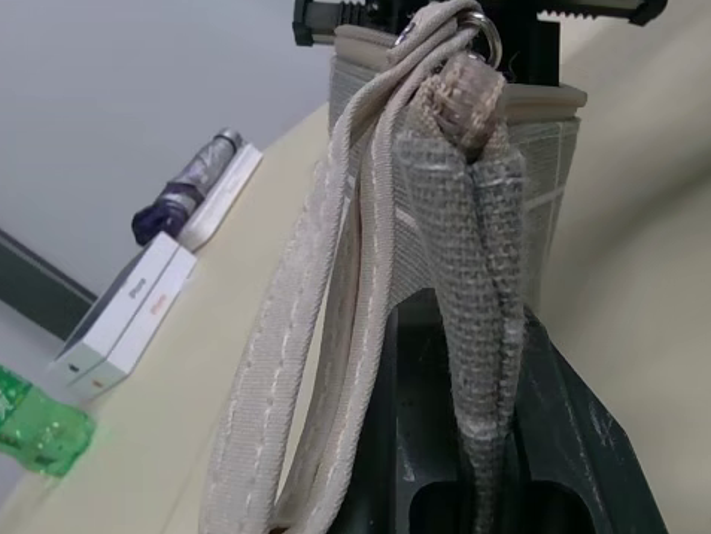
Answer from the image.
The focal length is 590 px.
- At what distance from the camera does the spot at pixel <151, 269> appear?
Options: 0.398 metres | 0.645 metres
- 0.645 metres
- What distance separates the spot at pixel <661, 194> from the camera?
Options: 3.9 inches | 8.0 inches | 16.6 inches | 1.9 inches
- 8.0 inches
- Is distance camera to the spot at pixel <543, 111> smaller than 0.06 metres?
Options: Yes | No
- No
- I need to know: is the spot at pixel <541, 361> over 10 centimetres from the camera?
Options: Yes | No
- No
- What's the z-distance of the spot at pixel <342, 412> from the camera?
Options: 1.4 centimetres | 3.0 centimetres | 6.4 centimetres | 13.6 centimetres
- 6.4 centimetres
